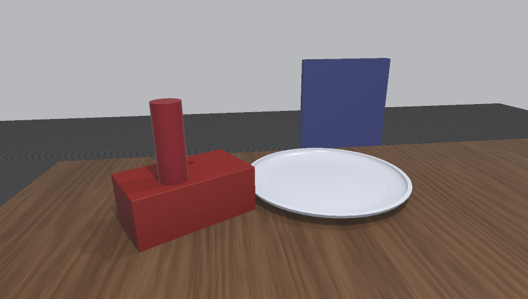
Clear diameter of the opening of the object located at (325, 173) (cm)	16.3 cm
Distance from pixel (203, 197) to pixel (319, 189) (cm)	12.8 cm
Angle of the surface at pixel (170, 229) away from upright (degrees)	0 degrees
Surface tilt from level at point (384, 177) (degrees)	14 degrees
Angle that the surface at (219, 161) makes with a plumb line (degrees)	90 degrees
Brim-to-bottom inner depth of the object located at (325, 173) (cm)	0.9 cm
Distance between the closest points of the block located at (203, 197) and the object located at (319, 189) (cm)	0.4 cm
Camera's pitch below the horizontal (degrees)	19 degrees
